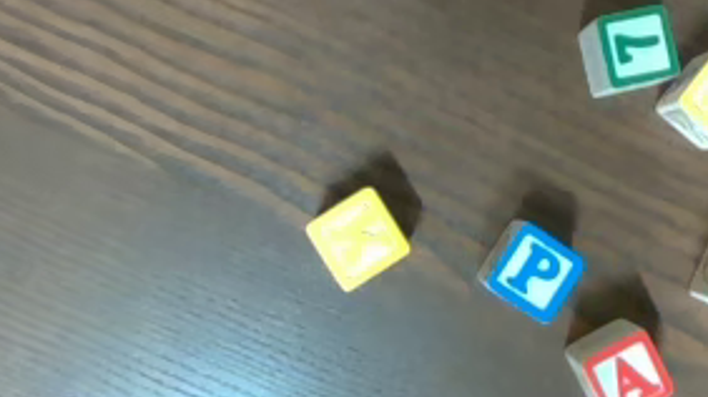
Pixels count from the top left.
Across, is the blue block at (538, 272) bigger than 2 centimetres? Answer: Yes
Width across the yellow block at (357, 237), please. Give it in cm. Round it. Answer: 3 centimetres
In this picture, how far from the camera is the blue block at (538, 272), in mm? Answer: 323 millimetres
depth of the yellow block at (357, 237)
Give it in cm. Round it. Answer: 32 centimetres
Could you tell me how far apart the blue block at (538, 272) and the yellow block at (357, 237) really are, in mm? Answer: 72 millimetres
